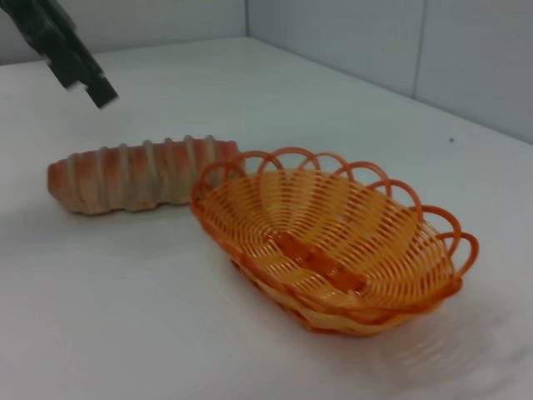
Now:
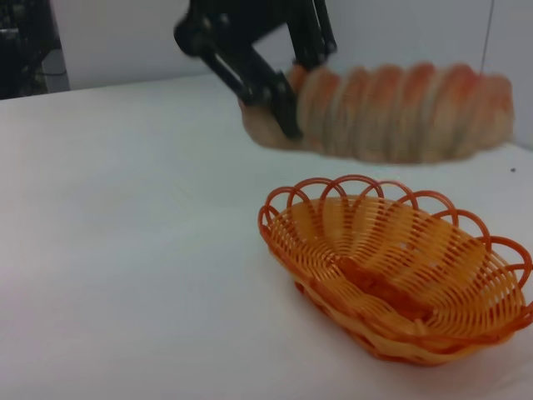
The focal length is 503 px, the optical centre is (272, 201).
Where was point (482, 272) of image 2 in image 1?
[414, 241]
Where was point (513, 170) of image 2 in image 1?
[451, 140]
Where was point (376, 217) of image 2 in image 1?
[314, 189]
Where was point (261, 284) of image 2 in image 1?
[196, 262]
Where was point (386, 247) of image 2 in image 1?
[324, 220]
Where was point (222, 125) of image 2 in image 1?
[162, 98]
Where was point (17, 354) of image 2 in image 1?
out of view
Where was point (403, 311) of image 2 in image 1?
[338, 283]
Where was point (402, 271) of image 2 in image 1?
[339, 243]
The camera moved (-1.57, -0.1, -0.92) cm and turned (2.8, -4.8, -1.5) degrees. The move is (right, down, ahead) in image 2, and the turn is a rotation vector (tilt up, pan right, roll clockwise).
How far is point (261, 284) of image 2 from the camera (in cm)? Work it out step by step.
Same point in image 1: (196, 262)
Lens distortion: small
Without the rotation = (196, 262) rotated by (-2.8, 4.8, 1.5) degrees = (236, 285)
Shift in x = 236 − 261 = -25 px
Pixels from centre = 236 − 272 = -36 px
Depth = (focal length × move right − pixels from centre × move ahead) ÷ shift = (503 × (-1.57) − (-36) × (-0.92)) ÷ (-25) = (-789.71 − 33.12) ÷ (-25) = -822.83 ÷ (-25) = 32.9 cm
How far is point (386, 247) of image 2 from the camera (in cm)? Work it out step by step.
Same point in image 1: (324, 220)
Lens distortion: small
Without the rotation = (324, 220) rotated by (-2.8, 4.8, 1.5) degrees = (366, 247)
Shift in x = 366 − 386 = -20 px
Pixels from centre = 366 − 272 = 94 px
Depth = (focal length × move right − pixels from centre × move ahead) ÷ shift = (503 × (-1.57) − 94 × (-0.92)) ÷ (-20) = (-789.71 − (-86.48)) ÷ (-20) = -703.23 ÷ (-20) = 35.2 cm
